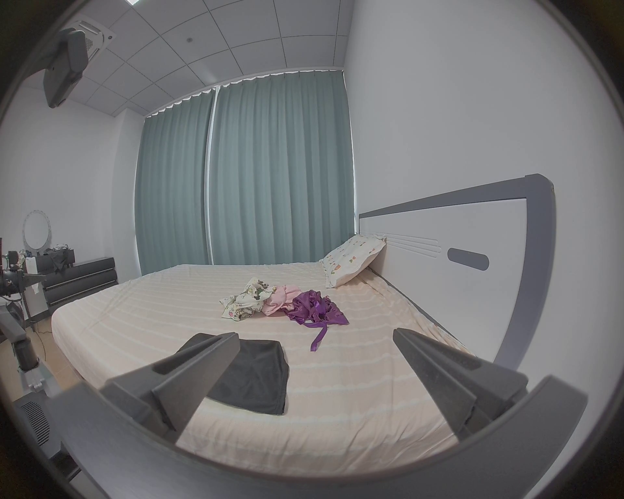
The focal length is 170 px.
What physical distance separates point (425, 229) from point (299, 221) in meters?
1.479

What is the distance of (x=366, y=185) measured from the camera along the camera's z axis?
1.332 m

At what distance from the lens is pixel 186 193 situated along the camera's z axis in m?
1.837

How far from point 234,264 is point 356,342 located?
1.866 m

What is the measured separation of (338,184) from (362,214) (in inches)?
23.38

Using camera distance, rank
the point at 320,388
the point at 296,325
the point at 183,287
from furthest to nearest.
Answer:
the point at 183,287
the point at 296,325
the point at 320,388

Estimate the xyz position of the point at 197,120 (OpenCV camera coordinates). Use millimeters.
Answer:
(-1598, -1814, 1690)

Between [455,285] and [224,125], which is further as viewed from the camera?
[224,125]

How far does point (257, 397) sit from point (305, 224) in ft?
5.685

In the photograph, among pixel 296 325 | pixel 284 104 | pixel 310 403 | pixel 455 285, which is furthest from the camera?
pixel 284 104

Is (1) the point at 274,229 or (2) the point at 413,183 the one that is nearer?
(2) the point at 413,183

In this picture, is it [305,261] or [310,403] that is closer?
[310,403]

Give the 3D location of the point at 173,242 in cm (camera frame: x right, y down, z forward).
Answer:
(-192.2, -11.0, 194.2)

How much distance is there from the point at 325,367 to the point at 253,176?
6.513ft

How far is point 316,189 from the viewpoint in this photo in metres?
1.838

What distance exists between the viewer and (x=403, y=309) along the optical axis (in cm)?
62.4

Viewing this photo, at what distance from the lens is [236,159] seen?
1.784 m

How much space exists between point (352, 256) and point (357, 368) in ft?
2.335

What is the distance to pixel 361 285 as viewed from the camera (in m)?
0.940

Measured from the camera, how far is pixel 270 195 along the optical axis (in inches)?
72.80

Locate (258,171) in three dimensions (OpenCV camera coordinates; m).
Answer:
(-0.618, -0.921, 1.805)

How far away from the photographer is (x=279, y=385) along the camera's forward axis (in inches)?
12.49

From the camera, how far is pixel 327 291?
911mm
